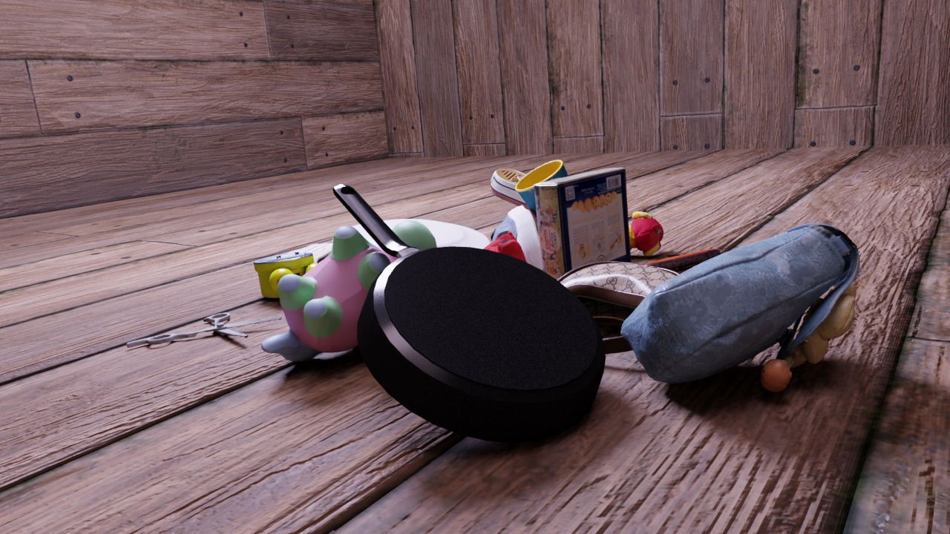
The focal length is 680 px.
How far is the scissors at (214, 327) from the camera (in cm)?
80.8
